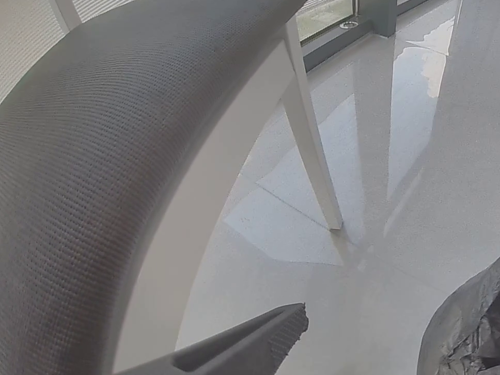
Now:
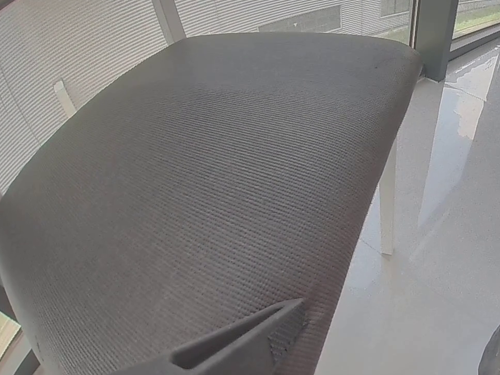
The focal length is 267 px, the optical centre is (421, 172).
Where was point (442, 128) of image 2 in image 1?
[393, 86]
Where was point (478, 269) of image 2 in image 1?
[438, 234]
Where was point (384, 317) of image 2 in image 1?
[338, 299]
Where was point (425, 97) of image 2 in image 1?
[374, 55]
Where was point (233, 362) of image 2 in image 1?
on the gripper
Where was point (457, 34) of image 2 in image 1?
out of view
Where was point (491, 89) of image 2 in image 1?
[446, 41]
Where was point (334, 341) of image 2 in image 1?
hidden
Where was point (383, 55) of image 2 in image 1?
out of view
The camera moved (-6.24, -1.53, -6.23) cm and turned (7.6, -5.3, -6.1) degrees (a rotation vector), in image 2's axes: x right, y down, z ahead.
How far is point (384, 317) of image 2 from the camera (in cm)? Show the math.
Same point in image 1: (338, 299)
Lens distortion: too large to triangulate
Depth ≈ 48.1 cm
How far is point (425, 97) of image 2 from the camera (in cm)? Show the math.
Same point in image 1: (374, 55)
Lens distortion: too large to triangulate
Depth ≈ 105.6 cm
